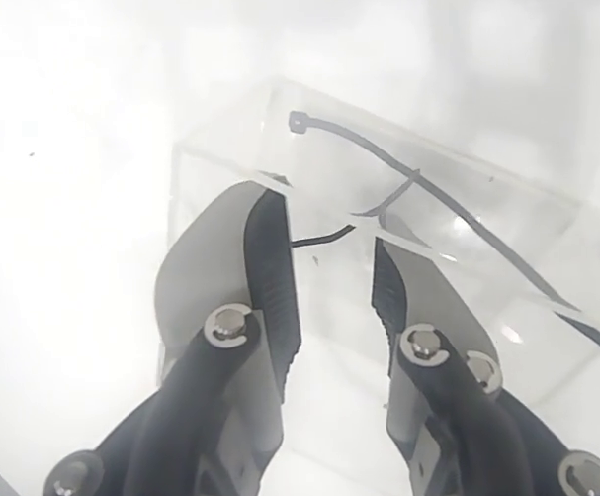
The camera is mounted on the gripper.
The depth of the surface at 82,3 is 13.5cm.
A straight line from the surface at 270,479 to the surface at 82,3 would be 24.8cm long.
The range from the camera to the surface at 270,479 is 27.3cm.
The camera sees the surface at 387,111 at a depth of 12.2cm.
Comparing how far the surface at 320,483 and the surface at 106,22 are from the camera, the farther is the surface at 320,483.
